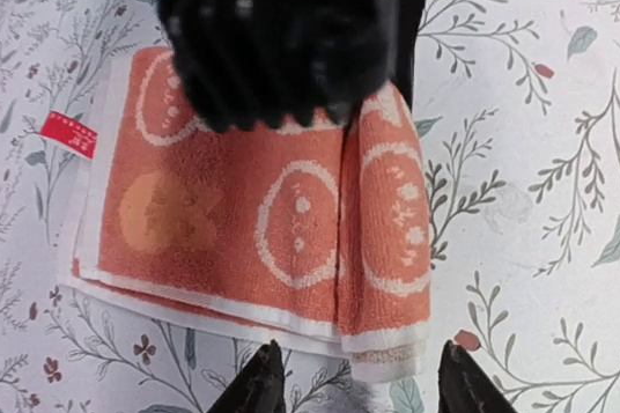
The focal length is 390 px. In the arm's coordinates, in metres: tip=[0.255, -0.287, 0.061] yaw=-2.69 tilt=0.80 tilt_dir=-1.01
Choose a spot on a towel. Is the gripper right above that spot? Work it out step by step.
Towel: at (263, 235)
Spot straight below the gripper: (371, 351)
Offset right in the image ≈ -0.045 m
Offset up in the image ≈ 0.042 m
Image right, in the arm's axes = (cos(yaw), sin(yaw)) = (cos(-2.69), sin(-2.69)) = (-0.900, -0.436)
Image up, in the arm's axes = (-sin(yaw), cos(yaw)) = (0.436, -0.900)
Move = offset right · image right + offset up · image up = -0.045 · (-0.900, -0.436) + 0.042 · (0.436, -0.900) = (0.059, -0.018) m
New position = tip + move = (0.255, -0.287) + (0.059, -0.018) = (0.314, -0.305) m
Distance to move = √(0.059² + (-0.018)²) = 0.062 m
Lined up (within 0.02 m)? 0.062 ≥ 0.02, so no
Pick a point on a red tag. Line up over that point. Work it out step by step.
Red tag: at (59, 128)
Spot straight below the gripper: (371, 351)
Offset right in the image ≈ -0.154 m
Offset up in the image ≈ 0.087 m
Image right, in the arm's axes = (cos(yaw), sin(yaw)) = (cos(-2.69), sin(-2.69)) = (-0.900, -0.436)
Image up, in the arm's axes = (-sin(yaw), cos(yaw)) = (0.436, -0.900)
Move = offset right · image right + offset up · image up = -0.154 · (-0.900, -0.436) + 0.087 · (0.436, -0.900) = (0.177, -0.011) m
New position = tip + move = (0.255, -0.287) + (0.177, -0.011) = (0.432, -0.298) m
Distance to move = √(0.177² + (-0.011)²) = 0.177 m
Lined up to begin with (within 0.02 m)? 0.177 ≥ 0.02, so no
